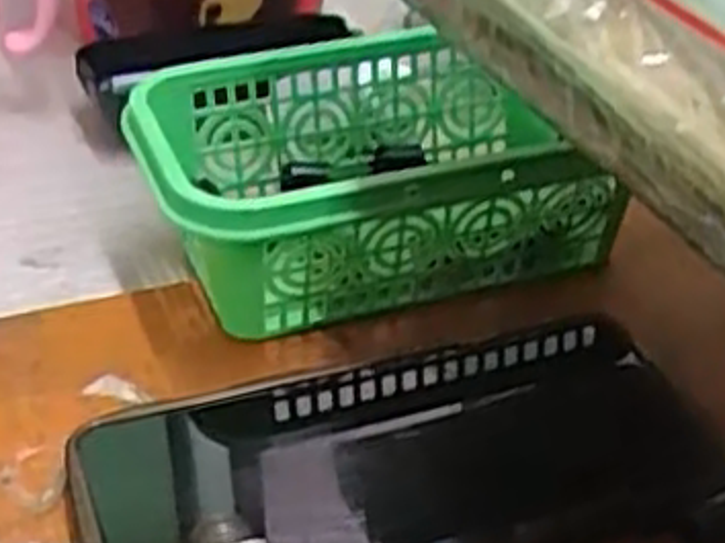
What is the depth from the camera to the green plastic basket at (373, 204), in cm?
42.0
